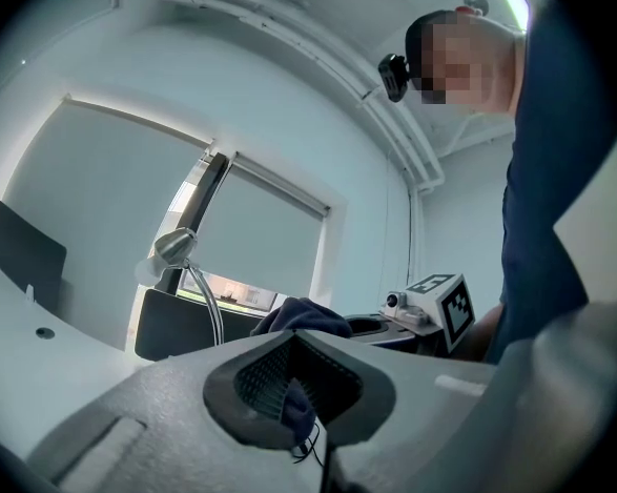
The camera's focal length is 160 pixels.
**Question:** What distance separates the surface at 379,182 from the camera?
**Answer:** ~1361 mm

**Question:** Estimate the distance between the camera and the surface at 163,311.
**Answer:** ~354 mm

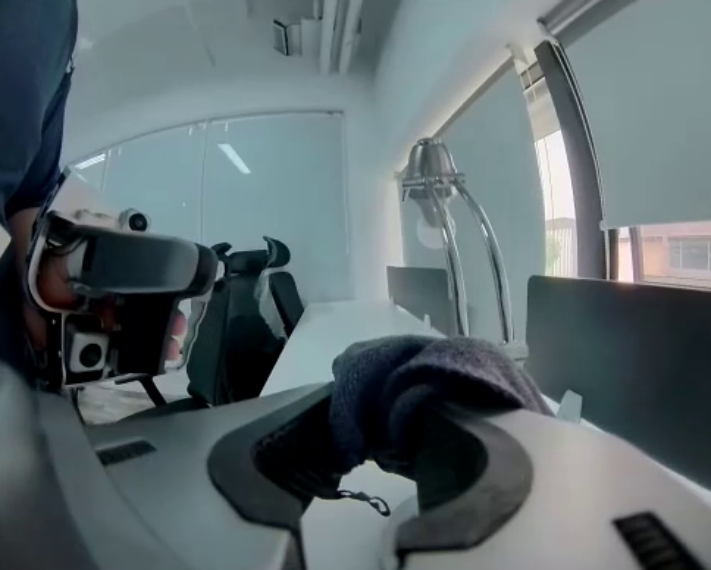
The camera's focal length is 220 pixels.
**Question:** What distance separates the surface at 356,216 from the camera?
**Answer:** ~1763 mm

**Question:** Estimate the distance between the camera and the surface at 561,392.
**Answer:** ~278 mm

